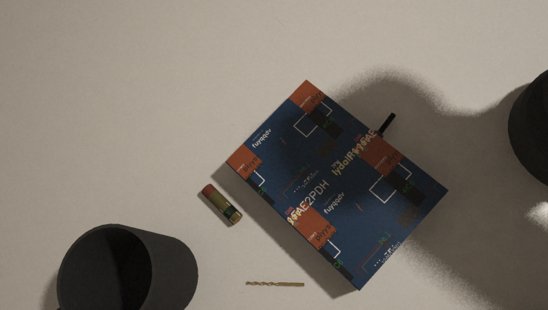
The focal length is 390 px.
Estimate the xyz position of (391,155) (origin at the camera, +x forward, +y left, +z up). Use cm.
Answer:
(36.7, -11.2, 0.0)

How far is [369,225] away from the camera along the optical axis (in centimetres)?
35.1

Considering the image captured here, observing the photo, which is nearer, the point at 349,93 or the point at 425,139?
the point at 425,139

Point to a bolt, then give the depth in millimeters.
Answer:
[385, 125], 405 millimeters

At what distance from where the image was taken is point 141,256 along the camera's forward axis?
411 mm

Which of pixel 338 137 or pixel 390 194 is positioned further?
pixel 338 137

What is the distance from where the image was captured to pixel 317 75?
445mm

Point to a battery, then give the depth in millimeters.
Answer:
(221, 204), 402 millimeters

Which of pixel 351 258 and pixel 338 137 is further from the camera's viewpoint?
pixel 338 137

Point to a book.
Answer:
(336, 182)

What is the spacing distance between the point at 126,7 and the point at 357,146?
0.369 meters

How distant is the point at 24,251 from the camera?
439 millimetres

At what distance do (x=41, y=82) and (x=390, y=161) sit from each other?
1.475ft

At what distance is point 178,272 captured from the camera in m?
0.350

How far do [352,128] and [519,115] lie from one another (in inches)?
6.08

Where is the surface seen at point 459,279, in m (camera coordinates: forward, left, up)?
(0.358, -0.171, -0.115)

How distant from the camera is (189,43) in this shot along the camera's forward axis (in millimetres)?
488

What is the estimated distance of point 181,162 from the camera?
44.0 centimetres

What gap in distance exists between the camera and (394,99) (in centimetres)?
42.1

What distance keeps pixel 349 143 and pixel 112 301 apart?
278mm
